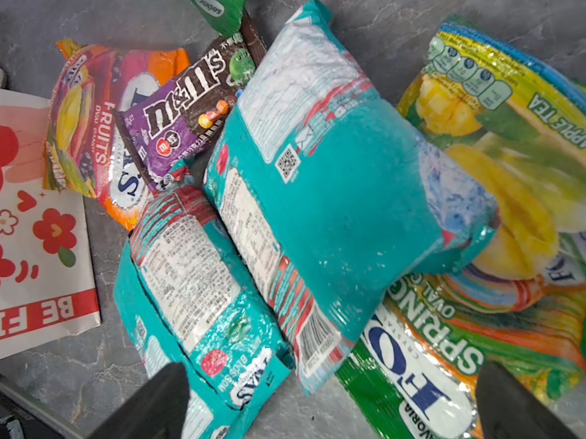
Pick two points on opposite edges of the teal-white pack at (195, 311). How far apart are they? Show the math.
Actual size ≈ 13.5 cm
Endpoints: (147, 204), (248, 427)
Size in pixels = sqrt((248 - 147)^2 + (427 - 204)^2) = 245 px
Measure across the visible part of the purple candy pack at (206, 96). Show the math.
Actual size ≈ 10.2 cm
Endpoints: (136, 151), (252, 61)
Size in pixels = sqrt((252 - 136)^2 + (151 - 61)^2) = 147 px
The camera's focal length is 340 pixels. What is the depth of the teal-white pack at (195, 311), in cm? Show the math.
Distance from the camera = focal length * actual size / size in pixels = 340 * 13.5 / 245 = 18.7 cm
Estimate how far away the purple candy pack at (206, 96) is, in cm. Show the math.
Distance from the camera = focal length * actual size / size in pixels = 340 * 10.2 / 147 = 23.6 cm
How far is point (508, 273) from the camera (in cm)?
11.8
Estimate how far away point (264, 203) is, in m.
0.156
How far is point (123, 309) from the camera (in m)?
0.233
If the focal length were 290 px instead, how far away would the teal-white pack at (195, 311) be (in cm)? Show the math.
Distance from the camera = focal length * actual size / size in pixels = 290 * 13.5 / 245 = 16.0 cm
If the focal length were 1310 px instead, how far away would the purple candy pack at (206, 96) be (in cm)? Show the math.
Distance from the camera = focal length * actual size / size in pixels = 1310 * 10.2 / 147 = 90.9 cm
